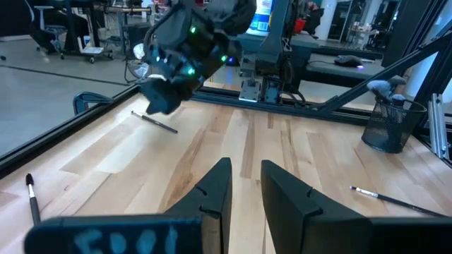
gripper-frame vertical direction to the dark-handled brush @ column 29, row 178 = down
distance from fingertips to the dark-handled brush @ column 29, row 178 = 34.9 cm
